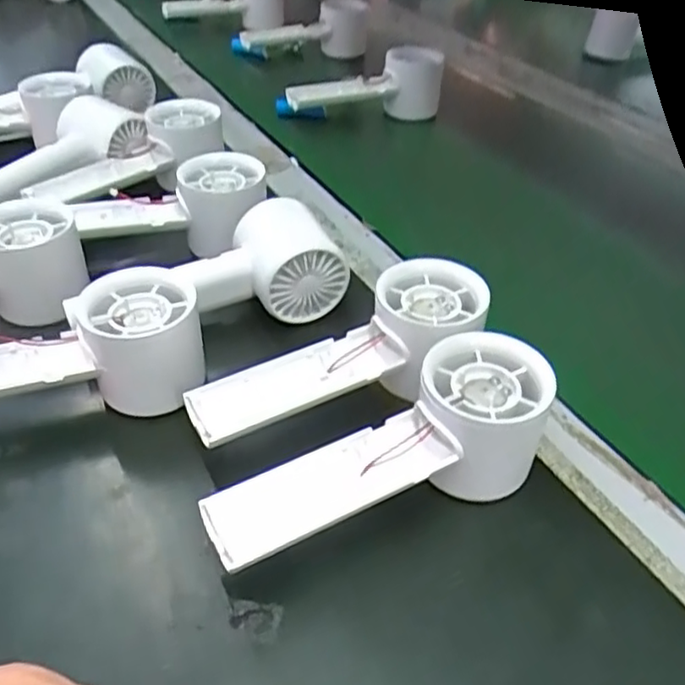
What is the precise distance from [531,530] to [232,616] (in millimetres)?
133

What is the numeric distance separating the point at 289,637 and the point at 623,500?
16.6cm

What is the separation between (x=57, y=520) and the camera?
0.293 metres

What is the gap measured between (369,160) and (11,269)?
0.434 metres

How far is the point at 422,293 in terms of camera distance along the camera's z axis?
349 millimetres

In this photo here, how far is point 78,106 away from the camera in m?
0.528

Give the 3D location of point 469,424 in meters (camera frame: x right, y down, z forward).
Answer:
(0.053, 0.034, 0.276)

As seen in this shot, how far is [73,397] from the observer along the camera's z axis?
1.204 ft

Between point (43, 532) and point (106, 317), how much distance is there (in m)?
0.103

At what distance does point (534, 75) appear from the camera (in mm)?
741

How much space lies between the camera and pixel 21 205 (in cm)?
39.2

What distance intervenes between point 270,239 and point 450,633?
234mm

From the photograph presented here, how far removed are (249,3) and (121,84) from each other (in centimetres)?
34.2

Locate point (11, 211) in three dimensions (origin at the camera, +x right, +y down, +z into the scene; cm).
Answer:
(-19.6, -7.7, 39.3)

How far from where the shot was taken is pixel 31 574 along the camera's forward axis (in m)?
0.272

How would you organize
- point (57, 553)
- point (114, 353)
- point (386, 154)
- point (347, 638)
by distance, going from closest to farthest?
point (347, 638)
point (57, 553)
point (114, 353)
point (386, 154)

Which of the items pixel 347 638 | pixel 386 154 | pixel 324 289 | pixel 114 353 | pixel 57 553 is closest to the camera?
pixel 347 638

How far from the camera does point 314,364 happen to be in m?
0.342

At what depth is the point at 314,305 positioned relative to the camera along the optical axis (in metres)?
0.396

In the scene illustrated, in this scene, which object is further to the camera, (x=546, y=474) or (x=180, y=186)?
(x=180, y=186)

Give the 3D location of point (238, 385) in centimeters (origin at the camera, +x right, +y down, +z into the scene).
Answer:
(-5.1, 2.1, 32.5)

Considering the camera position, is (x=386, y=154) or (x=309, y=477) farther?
(x=386, y=154)
